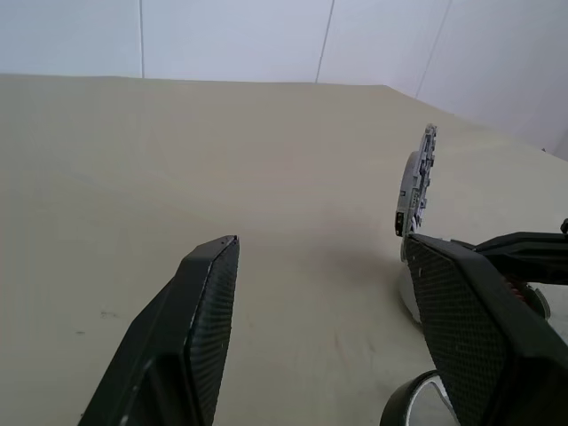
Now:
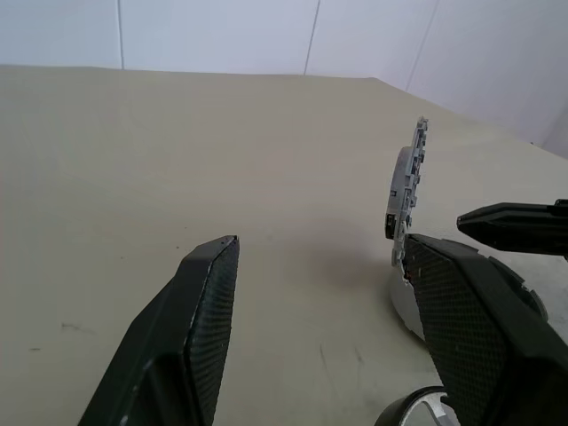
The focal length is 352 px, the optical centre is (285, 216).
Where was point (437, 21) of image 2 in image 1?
[446, 30]
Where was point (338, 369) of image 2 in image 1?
[351, 356]
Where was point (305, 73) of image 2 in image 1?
[317, 81]
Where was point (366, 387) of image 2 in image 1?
[377, 373]
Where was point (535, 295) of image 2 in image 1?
[539, 294]
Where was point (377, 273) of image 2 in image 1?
[387, 271]
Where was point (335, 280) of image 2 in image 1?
[347, 276]
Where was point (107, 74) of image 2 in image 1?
[129, 82]
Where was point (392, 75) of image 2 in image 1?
[402, 83]
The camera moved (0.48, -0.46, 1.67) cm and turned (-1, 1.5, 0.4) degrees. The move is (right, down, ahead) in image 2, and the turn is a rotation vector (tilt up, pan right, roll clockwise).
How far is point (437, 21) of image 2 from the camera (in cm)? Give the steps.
Same point in image 1: (446, 30)
Lens distortion: small
Corrected for the turn = (446, 30) rotated by (1, -1.5, -0.4) degrees = (435, 23)
Parallax in x = 435 - 437 = -2 px, too small to triangulate
Depth ≈ 81.2 cm
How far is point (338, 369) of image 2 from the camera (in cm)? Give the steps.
Same point in image 1: (351, 356)
Lens distortion: small
Corrected for the turn = (351, 356) rotated by (1, -1.5, -0.4) degrees = (342, 348)
Parallax in y = 348 - 369 = -21 px
Pixels from centre = 348 - 216 = 132 px
Depth = (focal length · move down - pixels from centre · move ahead) / parallax = (352 · (-0.46) - 132 · 1.67) / (-21) = (-161.92 - 220.44) / (-21) = -382.36 / (-21) = 18.2 cm
